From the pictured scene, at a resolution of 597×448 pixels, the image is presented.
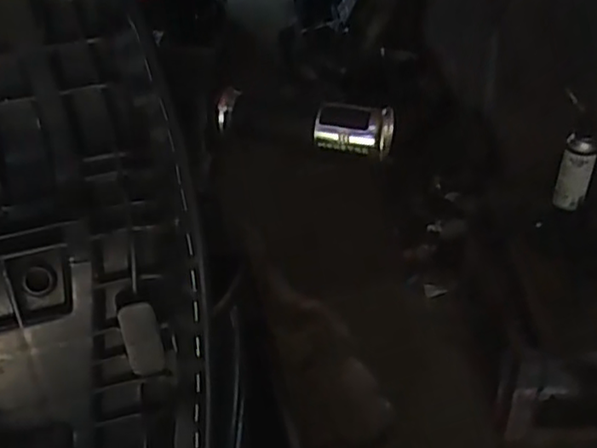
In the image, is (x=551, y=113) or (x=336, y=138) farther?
(x=551, y=113)

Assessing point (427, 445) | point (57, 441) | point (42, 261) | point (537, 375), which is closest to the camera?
point (42, 261)

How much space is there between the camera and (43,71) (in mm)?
389

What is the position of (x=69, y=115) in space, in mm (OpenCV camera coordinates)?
(-137, -65, 395)

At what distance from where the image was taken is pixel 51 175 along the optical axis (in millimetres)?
383

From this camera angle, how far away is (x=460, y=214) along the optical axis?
69.63 inches

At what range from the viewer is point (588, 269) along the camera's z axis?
4.091 feet

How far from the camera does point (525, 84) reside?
5.368ft

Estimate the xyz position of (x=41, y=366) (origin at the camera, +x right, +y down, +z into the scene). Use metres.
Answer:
(-0.156, 0.086, 0.400)

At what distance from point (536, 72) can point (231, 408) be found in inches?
45.19

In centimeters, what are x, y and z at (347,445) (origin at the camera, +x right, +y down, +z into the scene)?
(10.0, 45.0, 137.2)

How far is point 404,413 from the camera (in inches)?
55.88

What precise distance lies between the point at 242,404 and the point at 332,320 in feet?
2.254

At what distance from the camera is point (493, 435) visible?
1342mm

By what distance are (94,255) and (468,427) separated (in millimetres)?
1155

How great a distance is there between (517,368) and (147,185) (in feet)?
3.267

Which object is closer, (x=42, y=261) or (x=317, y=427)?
(x=42, y=261)

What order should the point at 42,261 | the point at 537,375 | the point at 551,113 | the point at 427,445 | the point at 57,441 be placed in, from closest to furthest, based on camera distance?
the point at 42,261
the point at 57,441
the point at 537,375
the point at 427,445
the point at 551,113

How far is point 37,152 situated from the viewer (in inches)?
14.89

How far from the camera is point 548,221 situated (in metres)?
1.310

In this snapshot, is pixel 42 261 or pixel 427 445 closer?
pixel 42 261

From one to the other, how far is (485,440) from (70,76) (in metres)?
1.198

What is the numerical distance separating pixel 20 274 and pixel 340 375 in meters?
1.153
